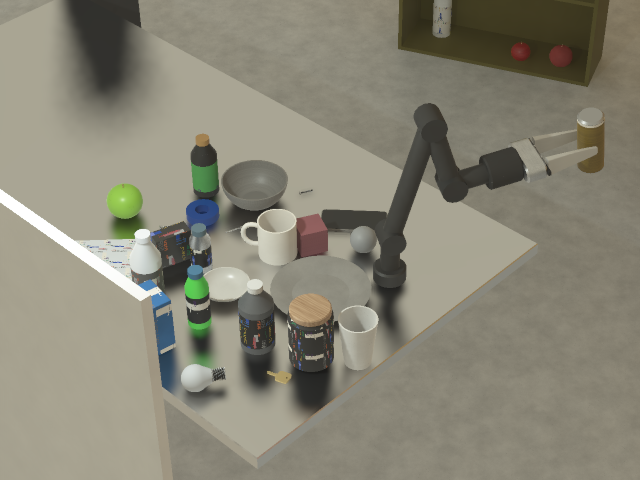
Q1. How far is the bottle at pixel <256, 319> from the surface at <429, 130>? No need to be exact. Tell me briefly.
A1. Approximately 0.5 meters.

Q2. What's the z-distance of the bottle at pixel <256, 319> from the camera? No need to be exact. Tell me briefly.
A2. Roughly 2.7 meters.

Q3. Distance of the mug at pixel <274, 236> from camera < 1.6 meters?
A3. nope

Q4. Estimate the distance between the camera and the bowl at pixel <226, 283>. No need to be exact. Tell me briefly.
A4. I'd say 2.9 meters.

